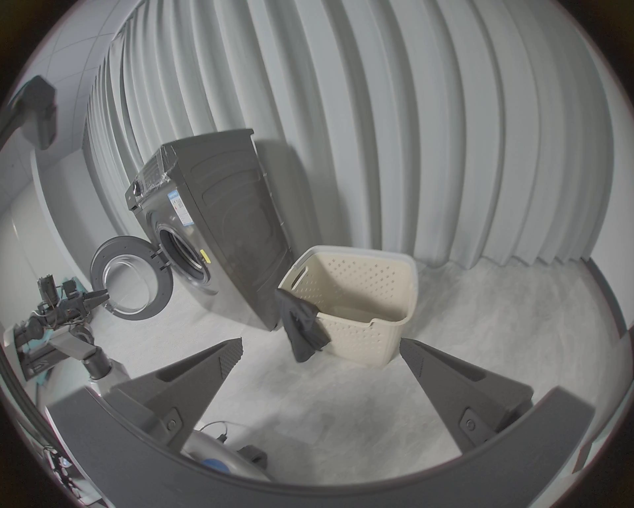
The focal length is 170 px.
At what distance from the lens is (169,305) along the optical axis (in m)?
1.117

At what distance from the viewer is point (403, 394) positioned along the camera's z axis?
0.446 meters

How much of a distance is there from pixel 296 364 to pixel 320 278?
376 mm

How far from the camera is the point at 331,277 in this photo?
719mm

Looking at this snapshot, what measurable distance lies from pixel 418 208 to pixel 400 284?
435 millimetres

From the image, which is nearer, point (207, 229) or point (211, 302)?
point (207, 229)

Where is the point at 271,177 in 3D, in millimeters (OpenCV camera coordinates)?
(-235, -384, 812)

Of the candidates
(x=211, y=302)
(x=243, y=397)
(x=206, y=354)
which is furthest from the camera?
(x=211, y=302)

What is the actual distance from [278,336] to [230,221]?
22.03 inches

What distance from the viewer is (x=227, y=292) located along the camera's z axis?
2.081 feet

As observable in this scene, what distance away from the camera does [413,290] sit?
1.306ft

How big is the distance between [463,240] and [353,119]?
0.793 metres

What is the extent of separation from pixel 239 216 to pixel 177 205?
21.9 cm

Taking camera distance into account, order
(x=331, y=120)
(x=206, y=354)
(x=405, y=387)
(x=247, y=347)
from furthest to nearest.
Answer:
(x=247, y=347)
(x=331, y=120)
(x=405, y=387)
(x=206, y=354)

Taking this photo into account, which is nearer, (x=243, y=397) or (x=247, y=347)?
(x=243, y=397)

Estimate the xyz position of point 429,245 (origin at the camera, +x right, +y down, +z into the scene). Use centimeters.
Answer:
(58.9, -4.0, 81.1)

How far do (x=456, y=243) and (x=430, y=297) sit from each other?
1.095 feet

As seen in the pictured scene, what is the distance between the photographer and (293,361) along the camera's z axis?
643mm

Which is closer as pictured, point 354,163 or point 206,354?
point 206,354

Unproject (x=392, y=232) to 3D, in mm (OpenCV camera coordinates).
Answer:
(386, -106, 837)

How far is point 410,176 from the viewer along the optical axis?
25.36 inches

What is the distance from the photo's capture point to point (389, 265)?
54.5 cm

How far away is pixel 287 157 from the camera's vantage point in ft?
2.602
